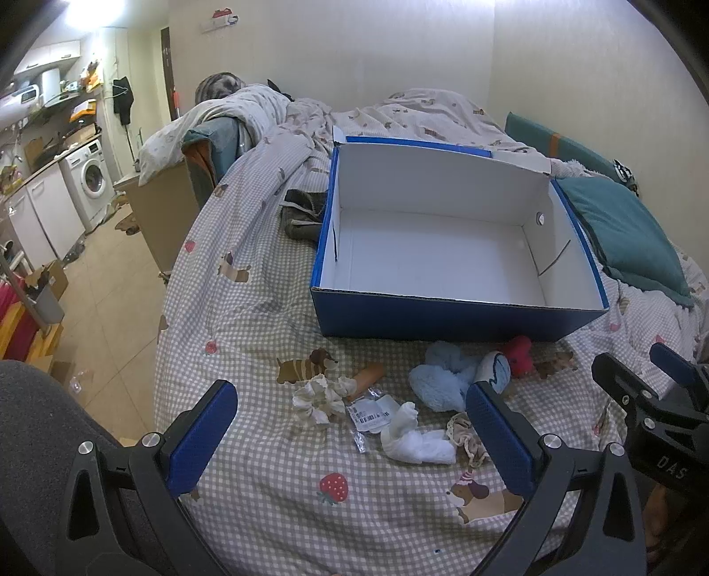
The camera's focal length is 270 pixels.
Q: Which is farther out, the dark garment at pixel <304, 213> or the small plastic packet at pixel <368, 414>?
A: The farther one is the dark garment.
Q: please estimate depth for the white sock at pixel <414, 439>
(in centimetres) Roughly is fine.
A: That's 20 centimetres.
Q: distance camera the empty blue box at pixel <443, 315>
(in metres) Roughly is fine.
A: Looks like 0.24 metres.
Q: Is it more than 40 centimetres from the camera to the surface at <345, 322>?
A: no
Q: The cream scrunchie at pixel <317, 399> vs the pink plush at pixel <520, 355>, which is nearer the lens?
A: The cream scrunchie is closest.
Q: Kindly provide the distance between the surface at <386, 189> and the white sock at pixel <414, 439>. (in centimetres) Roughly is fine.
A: Estimated: 34 centimetres.
